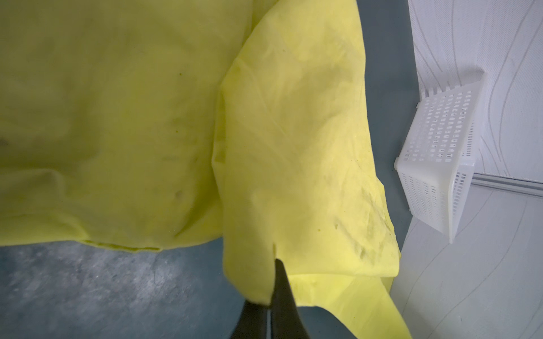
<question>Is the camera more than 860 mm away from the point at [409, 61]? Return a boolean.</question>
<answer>false</answer>
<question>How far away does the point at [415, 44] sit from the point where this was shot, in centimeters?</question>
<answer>around 40.1 cm</answer>
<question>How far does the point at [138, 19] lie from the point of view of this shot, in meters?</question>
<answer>around 0.100 m</answer>
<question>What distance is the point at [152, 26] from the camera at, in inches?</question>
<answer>around 4.1 in</answer>
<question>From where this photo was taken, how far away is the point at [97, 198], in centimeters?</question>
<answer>around 9.8 cm</answer>
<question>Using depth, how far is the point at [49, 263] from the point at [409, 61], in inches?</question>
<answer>around 21.8 in</answer>
